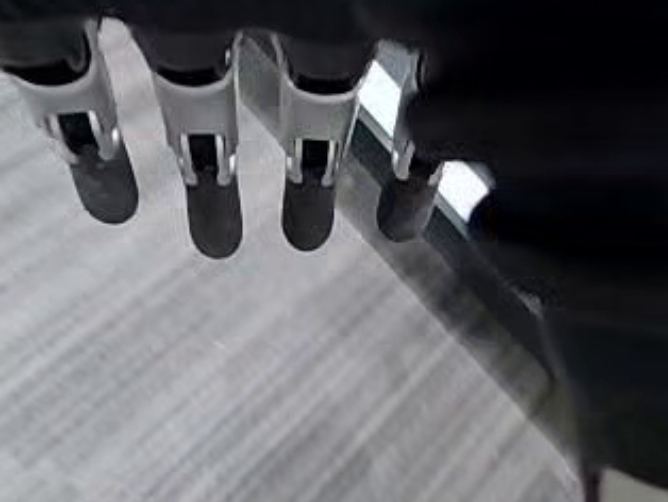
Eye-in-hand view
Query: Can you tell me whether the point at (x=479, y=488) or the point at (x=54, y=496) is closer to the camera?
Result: the point at (x=54, y=496)
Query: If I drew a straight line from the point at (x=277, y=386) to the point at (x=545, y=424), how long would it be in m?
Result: 0.288 meters
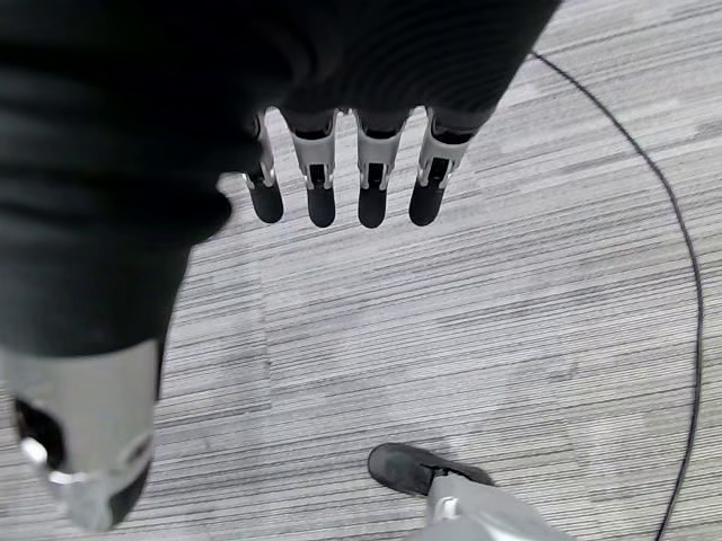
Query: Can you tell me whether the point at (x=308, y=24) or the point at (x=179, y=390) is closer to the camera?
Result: the point at (x=308, y=24)
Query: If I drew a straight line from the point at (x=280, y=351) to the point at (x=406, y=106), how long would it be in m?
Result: 0.577 meters
